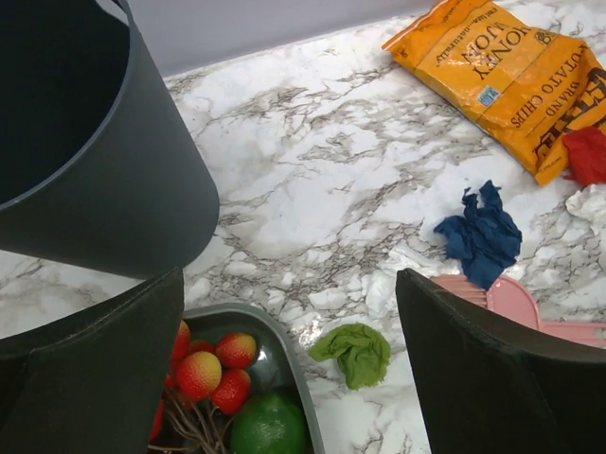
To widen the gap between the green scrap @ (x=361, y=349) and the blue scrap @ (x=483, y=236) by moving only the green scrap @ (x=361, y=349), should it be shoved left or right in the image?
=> left
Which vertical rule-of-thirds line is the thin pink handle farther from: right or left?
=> left
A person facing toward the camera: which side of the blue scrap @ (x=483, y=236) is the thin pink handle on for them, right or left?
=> left
